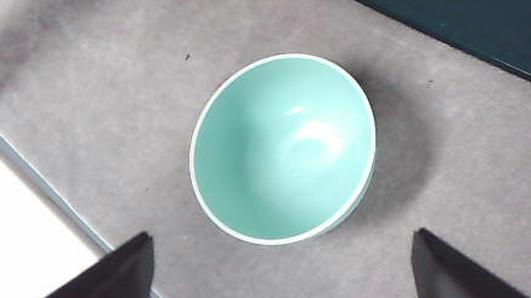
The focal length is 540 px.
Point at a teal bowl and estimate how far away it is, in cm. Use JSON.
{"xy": [280, 158], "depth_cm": 37.8}
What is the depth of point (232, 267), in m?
0.368
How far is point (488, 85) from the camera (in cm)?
34.6
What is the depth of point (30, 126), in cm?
48.1
